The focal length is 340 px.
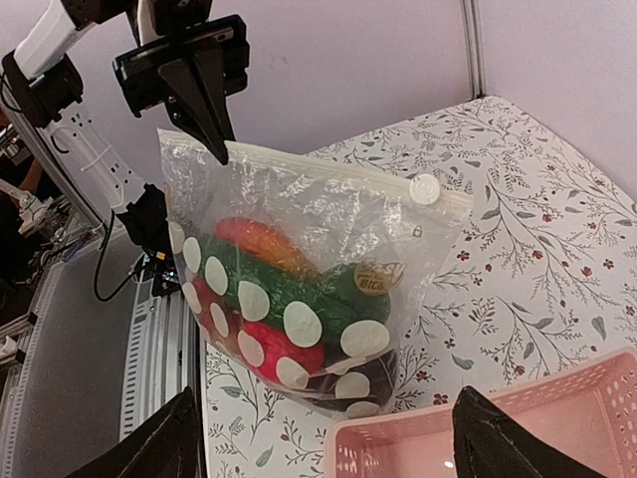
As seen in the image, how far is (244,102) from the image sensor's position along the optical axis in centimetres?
67.1

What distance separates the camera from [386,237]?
171 millimetres

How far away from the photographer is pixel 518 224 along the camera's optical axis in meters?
0.433

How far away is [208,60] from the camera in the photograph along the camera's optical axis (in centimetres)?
20.2

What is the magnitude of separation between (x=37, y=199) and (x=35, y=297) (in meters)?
0.607

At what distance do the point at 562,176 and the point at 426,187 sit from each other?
0.477 meters

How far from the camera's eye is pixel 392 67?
681 millimetres

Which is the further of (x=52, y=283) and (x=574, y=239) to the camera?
(x=52, y=283)

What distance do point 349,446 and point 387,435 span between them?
0.126 feet

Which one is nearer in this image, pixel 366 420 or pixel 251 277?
pixel 251 277

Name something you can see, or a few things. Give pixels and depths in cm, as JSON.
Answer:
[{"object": "fake food", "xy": [269, 324], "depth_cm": 22.0}]

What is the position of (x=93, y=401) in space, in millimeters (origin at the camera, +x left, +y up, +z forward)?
(372, -269, 424)

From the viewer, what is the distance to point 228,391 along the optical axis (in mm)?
392

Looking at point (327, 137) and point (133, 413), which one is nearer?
point (133, 413)

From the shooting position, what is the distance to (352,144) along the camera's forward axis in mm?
697

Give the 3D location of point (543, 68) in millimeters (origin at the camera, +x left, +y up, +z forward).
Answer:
(-426, 321, 494)

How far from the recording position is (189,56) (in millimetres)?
199

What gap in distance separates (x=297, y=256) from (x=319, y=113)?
59.9cm
